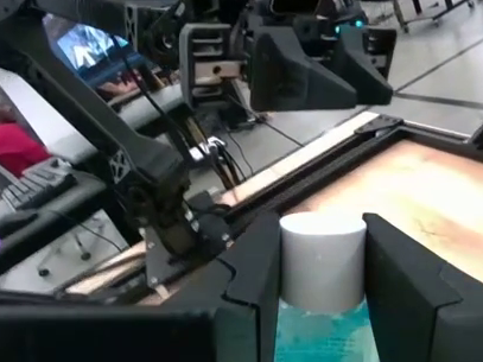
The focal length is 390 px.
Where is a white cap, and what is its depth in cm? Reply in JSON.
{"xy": [322, 236], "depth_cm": 8.8}
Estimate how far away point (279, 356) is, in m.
0.095
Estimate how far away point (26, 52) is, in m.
0.447
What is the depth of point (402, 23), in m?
5.040
